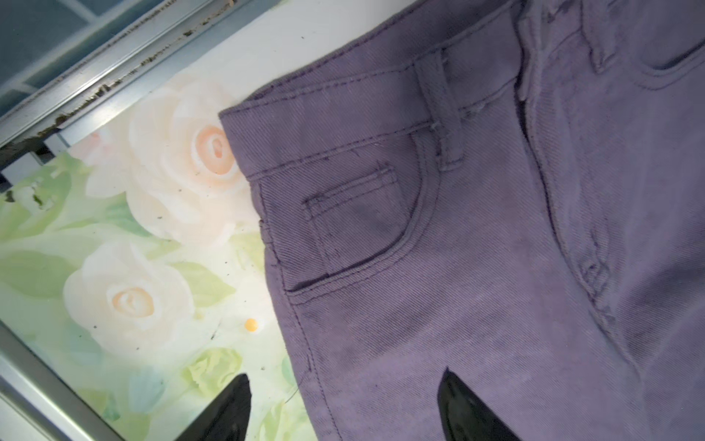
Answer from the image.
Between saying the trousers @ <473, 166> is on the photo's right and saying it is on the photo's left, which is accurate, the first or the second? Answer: The first
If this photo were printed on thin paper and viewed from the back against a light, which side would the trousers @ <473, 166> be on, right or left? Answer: Left
